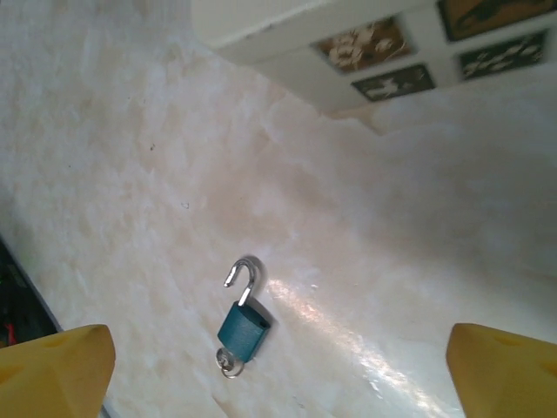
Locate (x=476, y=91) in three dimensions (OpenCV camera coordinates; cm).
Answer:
(8.1, -5.0, 13.9)

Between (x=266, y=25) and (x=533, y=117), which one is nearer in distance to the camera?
(x=266, y=25)

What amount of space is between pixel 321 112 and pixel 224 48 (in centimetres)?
8.0

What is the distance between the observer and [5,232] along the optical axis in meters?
0.392

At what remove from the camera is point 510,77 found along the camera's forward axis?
13.2cm

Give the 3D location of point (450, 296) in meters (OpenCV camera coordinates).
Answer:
(0.071, 0.035, 0.141)

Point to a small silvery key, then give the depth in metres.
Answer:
(228, 360), 0.198 metres

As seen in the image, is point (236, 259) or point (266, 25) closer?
point (266, 25)

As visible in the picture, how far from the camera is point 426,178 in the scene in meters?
0.148

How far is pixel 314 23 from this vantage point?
0.310 ft

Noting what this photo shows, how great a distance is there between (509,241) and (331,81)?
9.3 cm

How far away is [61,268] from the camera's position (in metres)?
0.319

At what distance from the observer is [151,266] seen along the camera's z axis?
0.246m

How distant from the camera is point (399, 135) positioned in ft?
0.509

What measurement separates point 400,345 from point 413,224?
0.054 m

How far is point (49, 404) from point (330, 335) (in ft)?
0.412

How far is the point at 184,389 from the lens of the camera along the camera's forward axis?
22.3 cm

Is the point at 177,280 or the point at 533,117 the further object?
the point at 177,280
